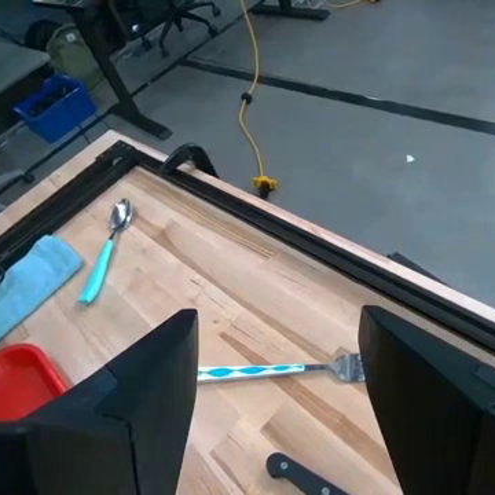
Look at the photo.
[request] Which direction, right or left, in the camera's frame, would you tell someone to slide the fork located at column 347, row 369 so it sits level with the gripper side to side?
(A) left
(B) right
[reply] (A) left
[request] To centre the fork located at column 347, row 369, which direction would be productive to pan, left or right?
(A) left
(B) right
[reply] (B) right
